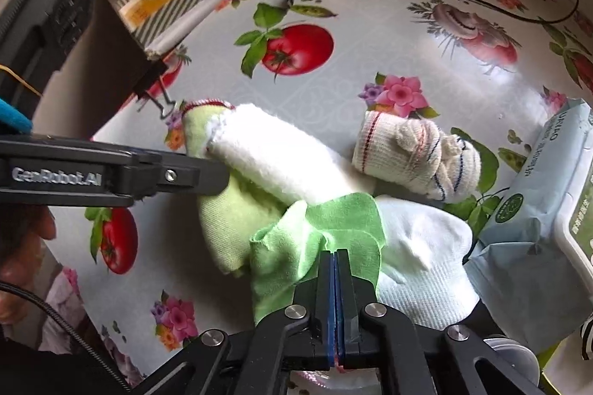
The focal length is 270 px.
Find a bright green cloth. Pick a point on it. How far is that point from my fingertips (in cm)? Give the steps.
Where the fingertips would meet: at (331, 261), depth ≈ 12.9 cm
Bright green cloth: at (285, 249), depth ≈ 12.4 cm
Ahead = object depth − fingertip depth = 12.4 − 12.9 = -0.5 cm
Right of the fingertips ≈ -2.2 cm
Down from the fingertips ≈ -0.7 cm
Total distance = √(ahead² + right² + down²) = √((-0.5)² + (-2.2)² + (-0.7)²) = 2.4 cm
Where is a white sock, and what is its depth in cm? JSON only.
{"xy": [423, 280], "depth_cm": 11.7}
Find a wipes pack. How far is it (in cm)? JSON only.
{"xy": [545, 254], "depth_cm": 10.3}
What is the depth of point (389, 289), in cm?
12.0
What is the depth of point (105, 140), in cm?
22.5
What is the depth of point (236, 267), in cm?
13.9
